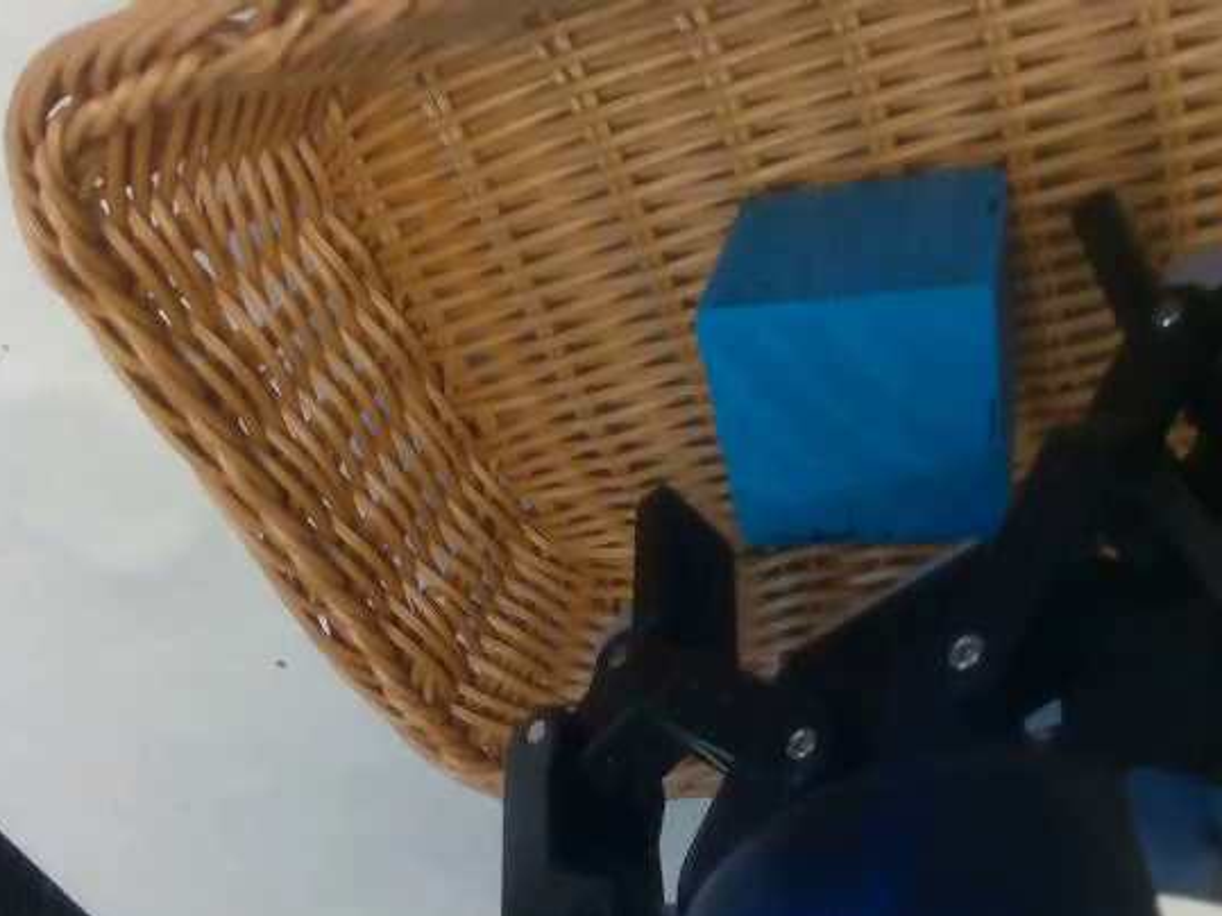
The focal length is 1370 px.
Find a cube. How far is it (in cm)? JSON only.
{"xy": [860, 354], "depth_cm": 22.7}
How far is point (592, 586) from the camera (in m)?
0.344
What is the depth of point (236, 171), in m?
0.271
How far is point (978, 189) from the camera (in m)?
0.249
